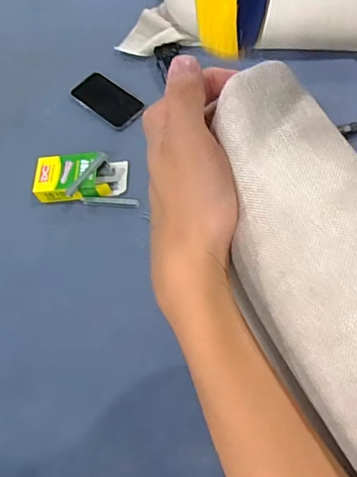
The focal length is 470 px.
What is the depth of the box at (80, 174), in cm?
82.1
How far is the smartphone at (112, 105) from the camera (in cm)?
92.6
